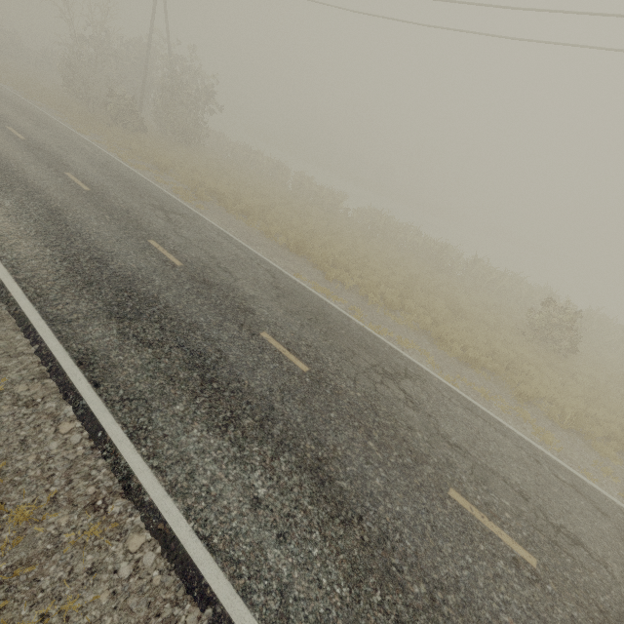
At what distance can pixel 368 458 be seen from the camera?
18.2 feet

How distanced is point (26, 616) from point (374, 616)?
3.62 meters

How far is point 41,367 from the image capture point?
514 cm

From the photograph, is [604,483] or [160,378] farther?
[604,483]

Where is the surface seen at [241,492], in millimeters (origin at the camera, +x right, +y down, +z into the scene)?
(-995, 2545, 4391)

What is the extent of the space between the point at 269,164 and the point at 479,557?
94.7 feet

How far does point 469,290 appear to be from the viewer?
18.7m

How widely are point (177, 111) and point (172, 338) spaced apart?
2454cm

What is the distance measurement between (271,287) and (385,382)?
459 centimetres

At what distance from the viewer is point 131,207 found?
1134 centimetres

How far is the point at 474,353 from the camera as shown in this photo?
1073 cm

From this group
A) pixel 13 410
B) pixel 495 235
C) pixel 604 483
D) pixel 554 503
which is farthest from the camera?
pixel 495 235

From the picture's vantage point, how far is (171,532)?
380 cm

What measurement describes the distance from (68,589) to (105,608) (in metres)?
0.44

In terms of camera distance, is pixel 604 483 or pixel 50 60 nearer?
pixel 604 483

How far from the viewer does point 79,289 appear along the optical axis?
22.3 feet

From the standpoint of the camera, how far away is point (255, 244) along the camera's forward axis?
43.7 feet

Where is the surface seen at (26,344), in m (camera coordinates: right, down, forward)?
(-4.93, 0.57, 5.40)

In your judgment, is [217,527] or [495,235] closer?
[217,527]

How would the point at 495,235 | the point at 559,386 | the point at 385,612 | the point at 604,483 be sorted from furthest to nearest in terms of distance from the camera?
the point at 495,235, the point at 559,386, the point at 604,483, the point at 385,612

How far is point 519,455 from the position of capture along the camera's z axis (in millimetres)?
7152

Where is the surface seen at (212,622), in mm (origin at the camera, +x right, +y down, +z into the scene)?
(-1066, 3313, 3328)
